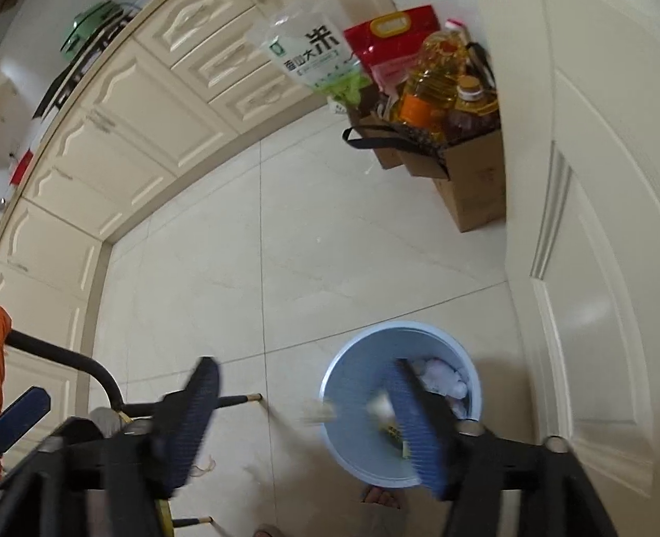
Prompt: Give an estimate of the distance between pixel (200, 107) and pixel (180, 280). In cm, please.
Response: Estimated: 71.7 cm.

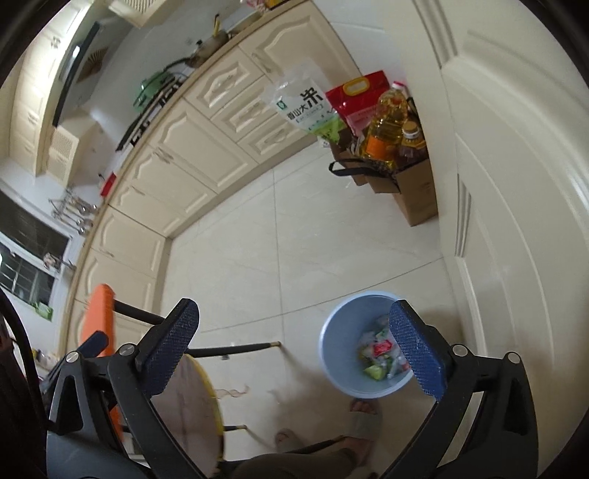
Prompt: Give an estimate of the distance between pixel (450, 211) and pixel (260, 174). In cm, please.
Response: Estimated: 127.7 cm.

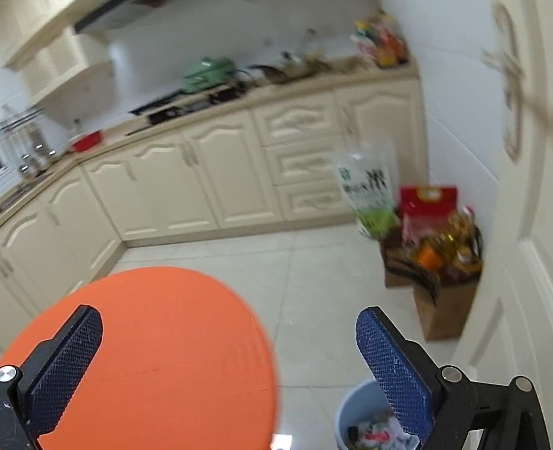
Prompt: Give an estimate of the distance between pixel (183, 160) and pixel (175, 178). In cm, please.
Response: Estimated: 13.2 cm.

